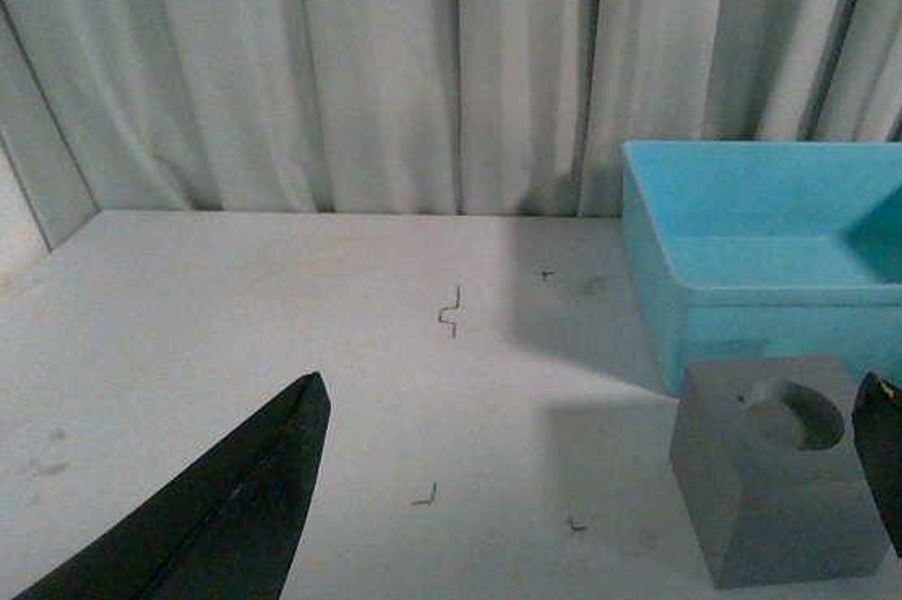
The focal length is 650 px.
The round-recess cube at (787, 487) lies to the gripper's right.
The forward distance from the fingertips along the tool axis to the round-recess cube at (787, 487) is 12.5 centimeters.
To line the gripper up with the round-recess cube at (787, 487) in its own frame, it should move 11.6 centimeters right and 17.8 centimeters down.
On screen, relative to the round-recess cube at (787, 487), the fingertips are higher.
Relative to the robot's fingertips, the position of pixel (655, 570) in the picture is lower.
